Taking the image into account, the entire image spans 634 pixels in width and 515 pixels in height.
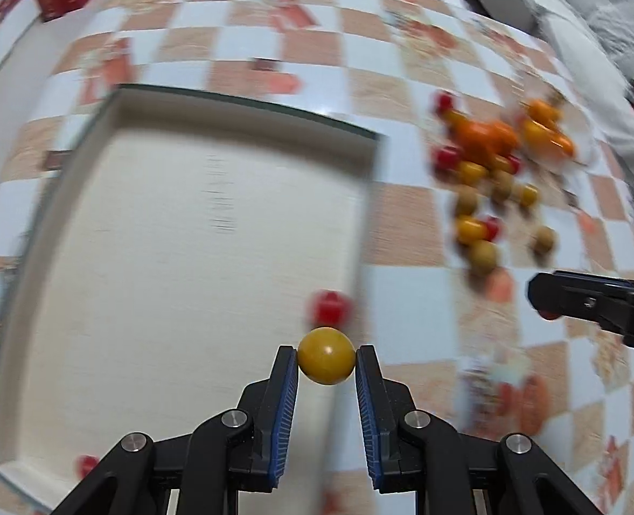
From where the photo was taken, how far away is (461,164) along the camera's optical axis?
0.839 feet

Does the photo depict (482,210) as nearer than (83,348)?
No

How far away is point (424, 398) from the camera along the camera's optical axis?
7.73 inches

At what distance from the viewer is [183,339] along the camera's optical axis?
181 mm

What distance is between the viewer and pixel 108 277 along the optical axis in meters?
0.18

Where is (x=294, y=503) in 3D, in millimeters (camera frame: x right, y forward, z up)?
(-15, 161, -148)

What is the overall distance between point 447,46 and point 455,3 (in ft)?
4.03

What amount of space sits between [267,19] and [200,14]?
0.08 m

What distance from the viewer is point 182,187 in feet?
0.70

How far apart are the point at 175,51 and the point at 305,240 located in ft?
0.79

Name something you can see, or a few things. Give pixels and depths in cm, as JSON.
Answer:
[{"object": "tray", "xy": [173, 246], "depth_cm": 19.8}, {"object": "yellow tomato", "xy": [326, 355], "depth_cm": 11.2}]

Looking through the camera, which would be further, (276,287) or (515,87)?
(515,87)

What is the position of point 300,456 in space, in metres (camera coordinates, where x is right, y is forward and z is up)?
(-0.011, 0.172, -0.117)

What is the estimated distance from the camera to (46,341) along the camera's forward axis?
6.36 inches

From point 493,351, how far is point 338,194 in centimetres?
16.3

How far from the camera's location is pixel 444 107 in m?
0.28

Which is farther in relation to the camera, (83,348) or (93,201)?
(93,201)

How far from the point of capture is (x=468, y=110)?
0.977ft
